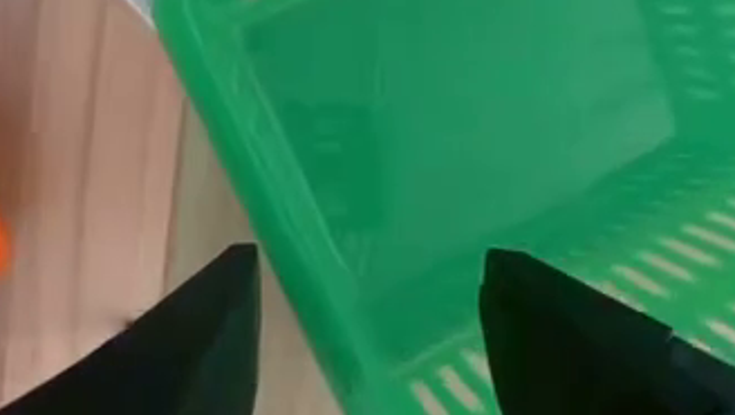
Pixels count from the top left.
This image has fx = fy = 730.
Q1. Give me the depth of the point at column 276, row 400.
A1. Approximately 33.3 cm

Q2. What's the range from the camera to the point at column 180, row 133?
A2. Approximately 29.3 cm

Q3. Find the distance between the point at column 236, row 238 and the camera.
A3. Approximately 31.1 cm

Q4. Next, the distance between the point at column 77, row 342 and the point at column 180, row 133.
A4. Approximately 9.6 cm

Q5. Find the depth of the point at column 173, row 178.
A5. Approximately 29.5 cm

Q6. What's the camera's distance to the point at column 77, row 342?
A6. Approximately 29.7 cm

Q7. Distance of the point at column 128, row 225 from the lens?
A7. Approximately 29.4 cm

